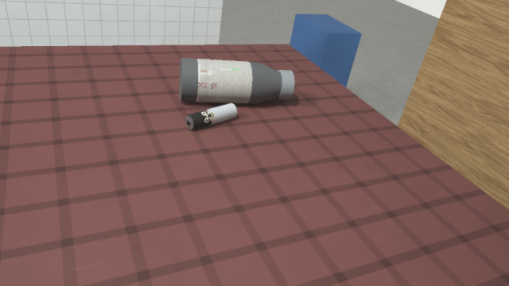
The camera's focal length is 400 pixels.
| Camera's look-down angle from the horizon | 32 degrees |
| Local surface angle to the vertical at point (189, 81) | 21 degrees |
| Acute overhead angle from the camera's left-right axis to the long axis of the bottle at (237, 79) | 12 degrees |
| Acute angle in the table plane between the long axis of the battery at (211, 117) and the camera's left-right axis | 42 degrees |
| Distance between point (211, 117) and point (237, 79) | 5.0cm |
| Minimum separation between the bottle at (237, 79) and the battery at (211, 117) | 1.0cm |
